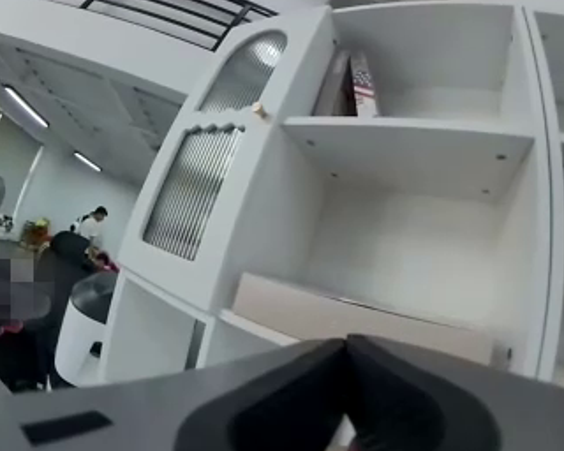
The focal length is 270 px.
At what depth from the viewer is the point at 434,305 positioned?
0.44m

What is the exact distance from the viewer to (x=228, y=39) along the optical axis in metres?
0.62

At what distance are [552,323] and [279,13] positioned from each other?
3.35 metres

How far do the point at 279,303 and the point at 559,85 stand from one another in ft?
2.38

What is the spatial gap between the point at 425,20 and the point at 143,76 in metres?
2.05

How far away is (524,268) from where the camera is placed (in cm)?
23.8

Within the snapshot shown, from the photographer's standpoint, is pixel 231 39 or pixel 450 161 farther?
pixel 231 39

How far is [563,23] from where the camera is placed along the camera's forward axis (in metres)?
0.23

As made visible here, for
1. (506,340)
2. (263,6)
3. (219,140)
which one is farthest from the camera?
(263,6)

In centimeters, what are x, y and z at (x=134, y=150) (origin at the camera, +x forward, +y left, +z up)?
(342.3, 199.8, 95.1)

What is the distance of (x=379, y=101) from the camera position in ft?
2.03

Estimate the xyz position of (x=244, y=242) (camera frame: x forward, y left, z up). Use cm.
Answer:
(41.3, 5.8, -2.5)

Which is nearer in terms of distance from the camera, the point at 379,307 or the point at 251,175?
the point at 251,175

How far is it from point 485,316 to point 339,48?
0.65m

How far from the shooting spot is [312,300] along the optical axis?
1.037 ft

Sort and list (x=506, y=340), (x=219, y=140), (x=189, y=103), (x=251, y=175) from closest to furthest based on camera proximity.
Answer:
(x=506, y=340) < (x=251, y=175) < (x=219, y=140) < (x=189, y=103)

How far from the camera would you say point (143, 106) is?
2342 mm

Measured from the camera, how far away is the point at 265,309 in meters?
0.34

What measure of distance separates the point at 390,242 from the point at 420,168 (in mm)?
173

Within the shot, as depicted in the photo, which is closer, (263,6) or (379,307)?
(379,307)

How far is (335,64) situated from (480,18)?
0.32 meters

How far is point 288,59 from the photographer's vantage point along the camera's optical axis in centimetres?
46.6

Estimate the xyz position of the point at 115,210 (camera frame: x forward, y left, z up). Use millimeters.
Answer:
(4985, 3226, 239)
